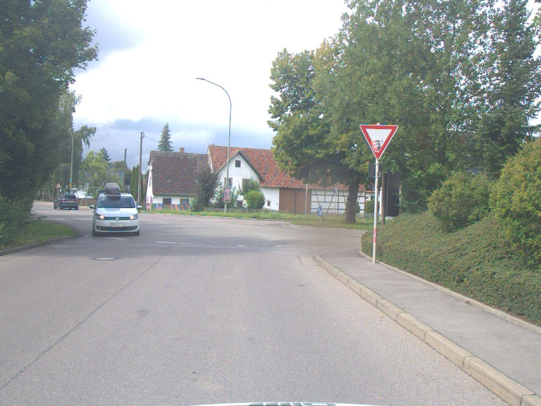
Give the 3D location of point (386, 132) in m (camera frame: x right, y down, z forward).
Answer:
(2.61, -1.50, 12.24)

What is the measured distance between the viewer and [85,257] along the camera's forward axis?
13.9 metres

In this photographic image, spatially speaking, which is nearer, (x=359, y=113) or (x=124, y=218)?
(x=359, y=113)

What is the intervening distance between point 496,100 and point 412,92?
6.26 feet

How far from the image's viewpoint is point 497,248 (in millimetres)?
8130

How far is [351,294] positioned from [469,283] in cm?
185

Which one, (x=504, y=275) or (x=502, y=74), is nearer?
(x=504, y=275)

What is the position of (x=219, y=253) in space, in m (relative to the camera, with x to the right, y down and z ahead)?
(-1.43, 1.34, 15.33)

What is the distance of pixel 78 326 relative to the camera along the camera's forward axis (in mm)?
6507

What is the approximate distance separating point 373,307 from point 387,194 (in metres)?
7.76

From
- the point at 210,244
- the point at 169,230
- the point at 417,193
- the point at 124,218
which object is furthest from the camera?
the point at 169,230

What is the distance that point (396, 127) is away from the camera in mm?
12179

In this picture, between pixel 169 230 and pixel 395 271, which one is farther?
pixel 169 230

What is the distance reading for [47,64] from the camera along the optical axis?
53.4 feet

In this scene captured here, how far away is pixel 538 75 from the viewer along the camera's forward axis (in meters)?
11.6

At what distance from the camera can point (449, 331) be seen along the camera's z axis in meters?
6.09

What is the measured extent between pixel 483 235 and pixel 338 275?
329 cm

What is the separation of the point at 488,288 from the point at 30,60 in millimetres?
12867

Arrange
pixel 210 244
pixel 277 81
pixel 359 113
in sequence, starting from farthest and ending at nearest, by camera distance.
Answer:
pixel 277 81
pixel 210 244
pixel 359 113

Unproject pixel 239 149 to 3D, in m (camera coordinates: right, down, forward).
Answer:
(-4.02, -6.77, 71.72)

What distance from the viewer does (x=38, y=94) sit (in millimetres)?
14831

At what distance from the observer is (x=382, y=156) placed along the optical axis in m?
12.4

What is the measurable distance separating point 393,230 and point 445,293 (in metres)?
4.89
